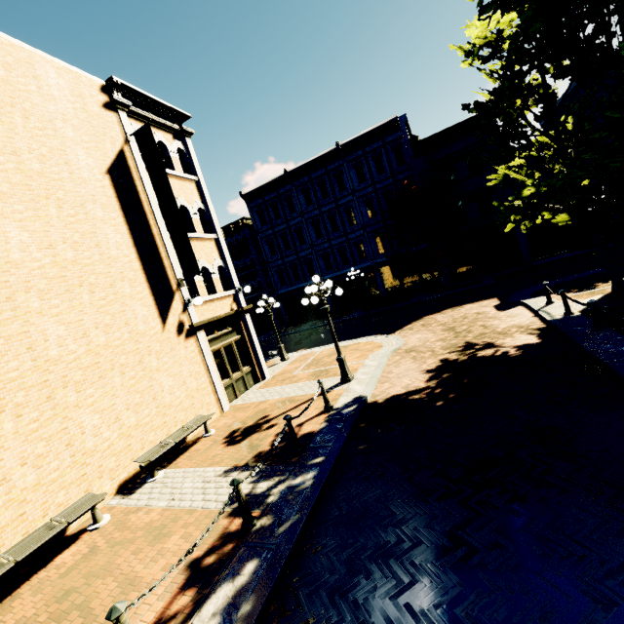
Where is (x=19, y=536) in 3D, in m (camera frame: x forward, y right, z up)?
(6.01, -5.62, -4.33)

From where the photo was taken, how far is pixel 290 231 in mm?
28938

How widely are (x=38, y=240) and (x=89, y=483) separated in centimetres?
585

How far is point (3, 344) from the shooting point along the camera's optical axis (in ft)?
21.2

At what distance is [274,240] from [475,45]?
21564mm

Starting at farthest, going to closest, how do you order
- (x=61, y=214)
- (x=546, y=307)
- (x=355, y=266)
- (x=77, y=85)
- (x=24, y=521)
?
(x=355, y=266) → (x=546, y=307) → (x=77, y=85) → (x=61, y=214) → (x=24, y=521)

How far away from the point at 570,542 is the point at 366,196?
25.5 metres

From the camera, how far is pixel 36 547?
5441mm

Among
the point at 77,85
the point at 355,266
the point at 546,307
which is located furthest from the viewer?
the point at 355,266

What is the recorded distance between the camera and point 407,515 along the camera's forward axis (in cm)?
454

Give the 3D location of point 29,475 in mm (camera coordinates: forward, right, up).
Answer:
(6344, -5739, -3321)

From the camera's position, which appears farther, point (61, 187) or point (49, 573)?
point (61, 187)

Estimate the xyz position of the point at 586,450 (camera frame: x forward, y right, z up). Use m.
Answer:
(4.68, 4.11, -2.08)

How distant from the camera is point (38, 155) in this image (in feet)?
26.0

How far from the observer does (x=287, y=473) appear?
6270mm

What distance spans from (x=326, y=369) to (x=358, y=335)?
5.48m

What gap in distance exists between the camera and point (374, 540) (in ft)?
14.1

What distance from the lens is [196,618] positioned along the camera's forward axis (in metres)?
3.82

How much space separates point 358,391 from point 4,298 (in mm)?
8790

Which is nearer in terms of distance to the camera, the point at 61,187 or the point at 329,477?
the point at 329,477

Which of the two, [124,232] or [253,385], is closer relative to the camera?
[124,232]

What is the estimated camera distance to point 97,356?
8016 mm

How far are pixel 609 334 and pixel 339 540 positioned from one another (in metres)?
8.29
